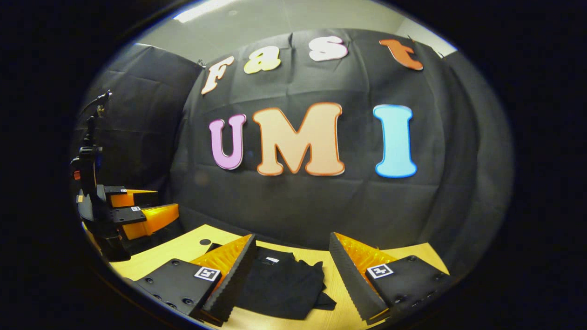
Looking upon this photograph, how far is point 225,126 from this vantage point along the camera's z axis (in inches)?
28.75

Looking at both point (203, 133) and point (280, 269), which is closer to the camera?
point (280, 269)

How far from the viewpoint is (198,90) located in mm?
845

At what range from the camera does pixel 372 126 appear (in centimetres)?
50.0

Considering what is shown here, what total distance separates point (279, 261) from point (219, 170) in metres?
0.57

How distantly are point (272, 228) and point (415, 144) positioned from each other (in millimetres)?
714

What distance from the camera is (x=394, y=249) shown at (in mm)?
406

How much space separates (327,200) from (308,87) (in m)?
0.53

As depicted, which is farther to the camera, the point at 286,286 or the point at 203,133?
the point at 203,133

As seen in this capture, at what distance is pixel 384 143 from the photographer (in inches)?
19.08

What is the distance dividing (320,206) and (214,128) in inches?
28.18

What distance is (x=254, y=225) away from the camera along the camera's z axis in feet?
2.12

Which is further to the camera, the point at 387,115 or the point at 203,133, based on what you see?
the point at 203,133

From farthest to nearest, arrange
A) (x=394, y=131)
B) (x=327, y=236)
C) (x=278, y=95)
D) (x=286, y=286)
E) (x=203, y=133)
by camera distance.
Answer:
(x=203, y=133) → (x=278, y=95) → (x=327, y=236) → (x=394, y=131) → (x=286, y=286)

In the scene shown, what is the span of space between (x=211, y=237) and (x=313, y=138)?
2.049ft

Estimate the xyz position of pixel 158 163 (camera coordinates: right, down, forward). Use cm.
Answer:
(-94.4, -5.1, 76.7)

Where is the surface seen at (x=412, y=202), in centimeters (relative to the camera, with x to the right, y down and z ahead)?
(45.0, 14.2, 43.3)

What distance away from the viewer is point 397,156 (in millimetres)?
466

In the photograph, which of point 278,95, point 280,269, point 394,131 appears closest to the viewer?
point 280,269

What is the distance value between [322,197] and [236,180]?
0.41 m

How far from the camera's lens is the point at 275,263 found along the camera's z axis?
377 millimetres

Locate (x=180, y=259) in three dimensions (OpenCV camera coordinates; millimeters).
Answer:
(-392, 352, 312)

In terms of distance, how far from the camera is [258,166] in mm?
646
